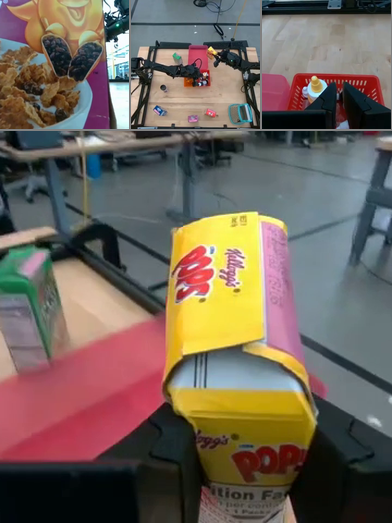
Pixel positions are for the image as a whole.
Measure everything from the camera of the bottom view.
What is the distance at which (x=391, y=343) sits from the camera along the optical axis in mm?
1736

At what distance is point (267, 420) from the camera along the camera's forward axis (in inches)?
2.98

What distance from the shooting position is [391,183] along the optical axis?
254.1cm

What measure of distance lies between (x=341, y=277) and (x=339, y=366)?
0.941 metres

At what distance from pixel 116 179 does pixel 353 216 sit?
9.166 ft

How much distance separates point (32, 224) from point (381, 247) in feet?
9.244

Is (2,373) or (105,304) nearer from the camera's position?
(2,373)

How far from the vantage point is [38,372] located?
1.008ft

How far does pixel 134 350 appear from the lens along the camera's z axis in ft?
1.204

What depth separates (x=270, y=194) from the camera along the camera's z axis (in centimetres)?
372.9

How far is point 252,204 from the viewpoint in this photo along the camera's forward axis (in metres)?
3.442

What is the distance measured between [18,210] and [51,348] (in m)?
3.317

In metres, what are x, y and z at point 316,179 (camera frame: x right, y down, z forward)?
(1.471, -1.802, 4.278)

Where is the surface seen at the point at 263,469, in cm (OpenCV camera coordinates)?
(1.6, 3.3, 8.2)

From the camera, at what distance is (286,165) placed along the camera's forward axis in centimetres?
482.7

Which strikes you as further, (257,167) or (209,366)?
(257,167)

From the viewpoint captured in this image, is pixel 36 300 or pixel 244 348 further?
pixel 36 300

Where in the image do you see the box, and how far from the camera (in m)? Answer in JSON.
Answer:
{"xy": [234, 338], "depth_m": 0.081}
